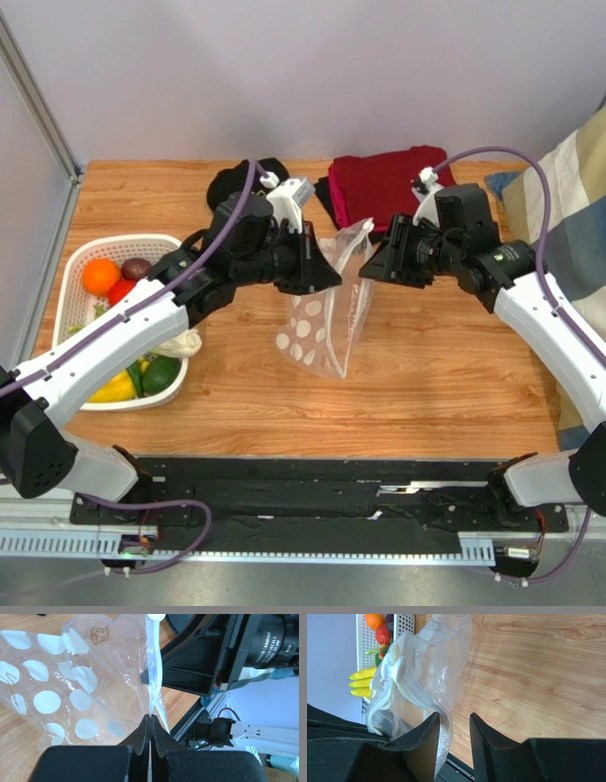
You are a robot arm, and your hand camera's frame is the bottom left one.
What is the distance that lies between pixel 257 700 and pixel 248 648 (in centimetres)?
69.2

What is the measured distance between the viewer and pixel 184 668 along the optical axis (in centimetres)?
16.4

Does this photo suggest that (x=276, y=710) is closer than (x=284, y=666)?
No

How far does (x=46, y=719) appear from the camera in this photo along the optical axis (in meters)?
0.303

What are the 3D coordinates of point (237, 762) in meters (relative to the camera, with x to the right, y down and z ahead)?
(0.018, 0.013, 0.031)

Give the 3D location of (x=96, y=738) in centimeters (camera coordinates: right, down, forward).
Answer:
(-12.2, 8.6, 33.3)

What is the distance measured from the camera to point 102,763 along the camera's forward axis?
31 mm

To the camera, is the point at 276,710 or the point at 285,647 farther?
the point at 276,710

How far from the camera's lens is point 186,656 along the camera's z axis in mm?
158

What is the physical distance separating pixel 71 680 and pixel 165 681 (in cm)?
23.9

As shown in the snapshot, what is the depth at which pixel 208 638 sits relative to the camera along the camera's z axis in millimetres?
141

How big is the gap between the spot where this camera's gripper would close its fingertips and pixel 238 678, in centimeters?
9.9

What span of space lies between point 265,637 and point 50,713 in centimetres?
36.5

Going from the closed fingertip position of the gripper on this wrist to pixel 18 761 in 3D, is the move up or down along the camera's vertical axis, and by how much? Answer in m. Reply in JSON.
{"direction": "down", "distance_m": 0.096}

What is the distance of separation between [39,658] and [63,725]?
0.146 metres

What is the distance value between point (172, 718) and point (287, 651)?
0.390 metres

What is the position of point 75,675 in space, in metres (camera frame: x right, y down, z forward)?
(-0.163, -0.051, 0.323)

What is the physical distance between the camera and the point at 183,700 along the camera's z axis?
0.550 metres

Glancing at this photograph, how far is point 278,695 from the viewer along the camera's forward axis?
632 mm

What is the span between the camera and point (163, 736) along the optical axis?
0.298ft

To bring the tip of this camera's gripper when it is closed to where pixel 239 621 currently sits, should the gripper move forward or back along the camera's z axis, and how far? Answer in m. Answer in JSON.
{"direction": "back", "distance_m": 0.024}

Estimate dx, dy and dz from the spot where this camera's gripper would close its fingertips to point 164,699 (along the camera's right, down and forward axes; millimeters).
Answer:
(42, -19, 348)

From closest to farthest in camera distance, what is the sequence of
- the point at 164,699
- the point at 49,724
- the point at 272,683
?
the point at 49,724
the point at 164,699
the point at 272,683

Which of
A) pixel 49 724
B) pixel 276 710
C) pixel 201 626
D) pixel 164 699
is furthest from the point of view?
pixel 276 710

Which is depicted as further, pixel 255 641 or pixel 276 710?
pixel 276 710

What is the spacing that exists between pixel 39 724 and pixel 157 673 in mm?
290

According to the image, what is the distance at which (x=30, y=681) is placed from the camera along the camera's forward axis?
11.57 inches
